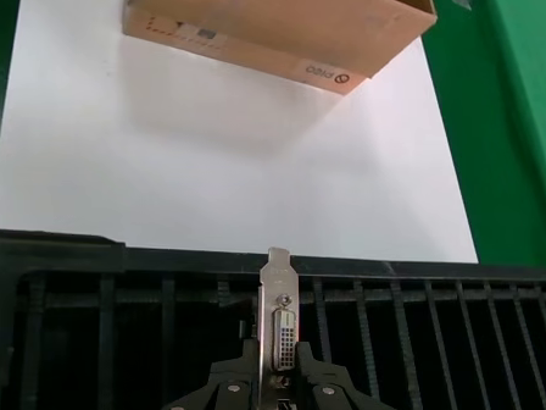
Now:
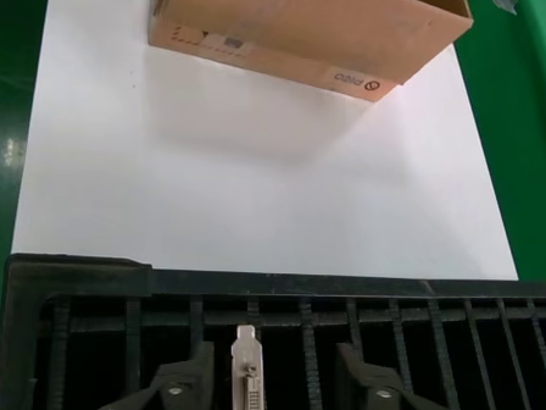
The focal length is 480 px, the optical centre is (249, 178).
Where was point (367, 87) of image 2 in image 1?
[337, 80]
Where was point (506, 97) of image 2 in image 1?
[473, 93]
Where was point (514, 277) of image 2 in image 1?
[474, 261]
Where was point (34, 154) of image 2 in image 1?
[8, 139]
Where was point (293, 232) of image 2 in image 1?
[263, 219]
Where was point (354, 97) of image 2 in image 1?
[324, 89]
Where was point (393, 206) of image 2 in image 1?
[360, 195]
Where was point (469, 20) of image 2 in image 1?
[433, 16]
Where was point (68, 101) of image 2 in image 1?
[42, 88]
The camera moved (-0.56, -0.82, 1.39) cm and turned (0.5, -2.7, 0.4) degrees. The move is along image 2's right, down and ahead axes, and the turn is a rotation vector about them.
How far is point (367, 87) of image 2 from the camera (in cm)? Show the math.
Same point in image 1: (337, 80)
Lens distortion: small
With the camera's turn undone = (337, 80) rotated by (-0.5, 2.7, -0.4) degrees = (360, 83)
Parallax in x = 360 - 367 = -7 px, too small to triangulate
Depth by eye ~ 60.3 cm
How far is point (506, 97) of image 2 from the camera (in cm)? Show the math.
Same point in image 1: (473, 93)
Lens distortion: small
With the camera's turn undone = (473, 93) rotated by (-0.5, 2.7, -0.4) degrees = (500, 94)
Parallax in x = 500 - 506 = -6 px, too small to triangulate
Depth by eye ~ 100.0 cm
